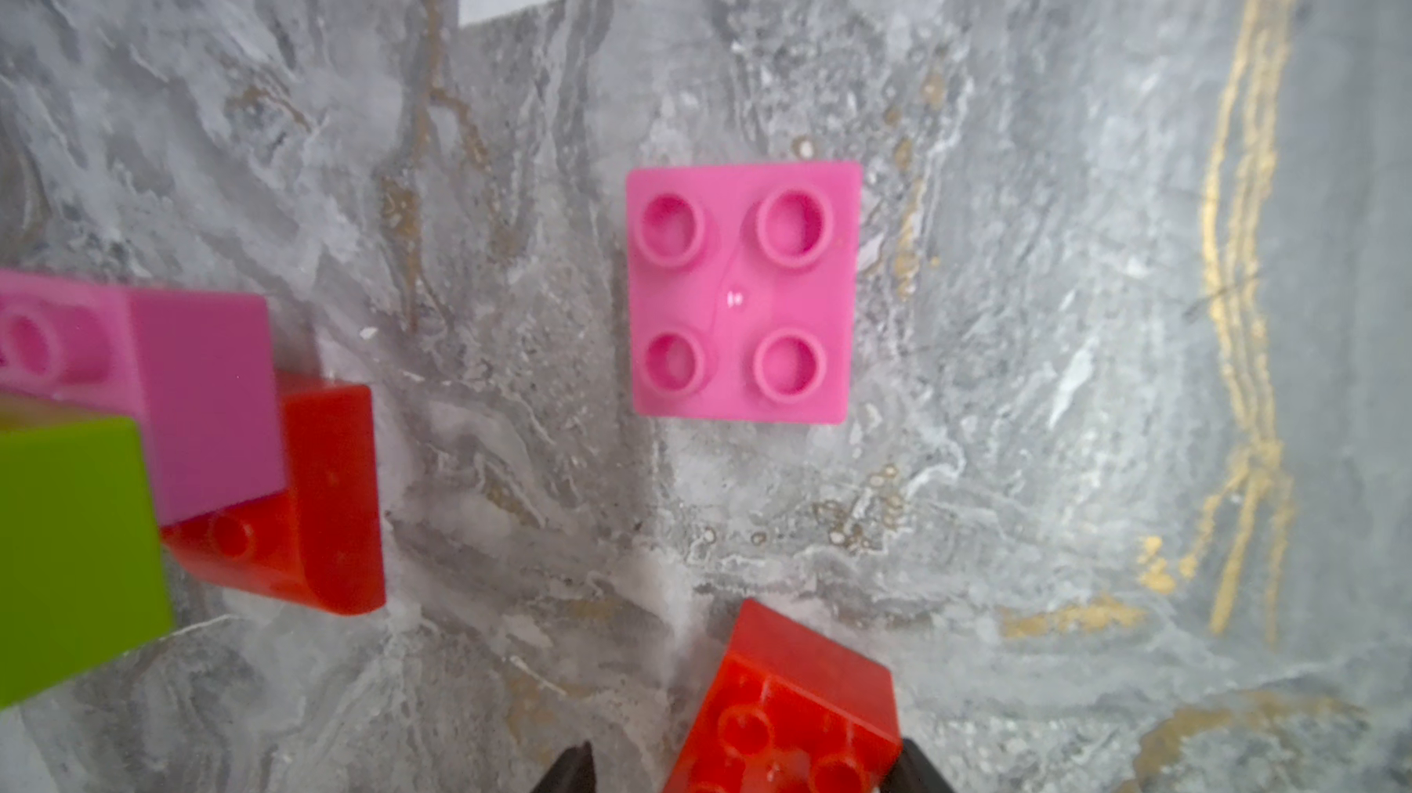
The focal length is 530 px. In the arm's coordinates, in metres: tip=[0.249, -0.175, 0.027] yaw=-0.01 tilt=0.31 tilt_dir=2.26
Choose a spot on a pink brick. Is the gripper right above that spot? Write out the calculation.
Pink brick: pixel (739, 235)
Where the gripper would land: (739, 765)
Error right in the image ≈ 0.001 m
Error up in the image ≈ 0.083 m
Image right, in the arm's axes = (cos(yaw), sin(yaw)) = (cos(-0.01), sin(-0.01)) = (1.000, -0.010)
Image up, in the arm's axes = (-sin(yaw), cos(yaw)) = (0.010, 1.000)
Move = error right × image right + error up × image up = 0.001 × (1.000, -0.010) + 0.083 × (0.010, 1.000) = (0.002, 0.083) m
Target = tip + move = (0.249, -0.175) + (0.002, 0.083) = (0.251, -0.092) m
Length of the move = √(0.002² + 0.083²) = 0.083 m
Lined up (within 0.02 m)? 0.083 ≥ 0.02, so no
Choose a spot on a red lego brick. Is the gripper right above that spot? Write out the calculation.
Red lego brick: pixel (791, 747)
Where the gripper would land: (739, 765)
Error right in the image ≈ 0.009 m
Error up in the image ≈ 0.010 m
Image right, in the arm's axes = (cos(yaw), sin(yaw)) = (cos(-0.01), sin(-0.01)) = (1.000, -0.010)
Image up, in the arm's axes = (-sin(yaw), cos(yaw)) = (0.010, 1.000)
Move = error right × image right + error up × image up = 0.009 × (1.000, -0.010) + 0.010 × (0.010, 1.000) = (0.009, 0.010) m
Target = tip + move = (0.249, -0.175) + (0.009, 0.010) = (0.258, -0.165) m
Length of the move = √(0.009² + 0.010²) = 0.013 m
Lined up (within 0.02 m)? 0.013 < 0.02, so yes
